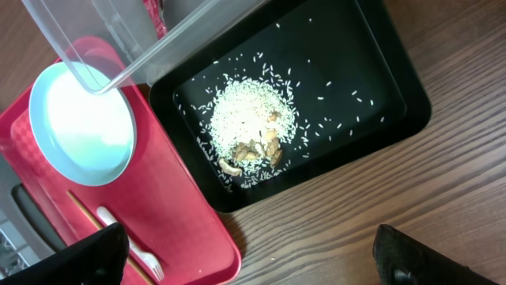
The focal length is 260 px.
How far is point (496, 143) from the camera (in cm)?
27.0
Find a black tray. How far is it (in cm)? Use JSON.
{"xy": [336, 32], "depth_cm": 27.9}
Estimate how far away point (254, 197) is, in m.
0.343
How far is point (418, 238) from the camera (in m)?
0.315
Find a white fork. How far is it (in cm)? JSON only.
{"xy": [148, 258], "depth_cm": 42.2}
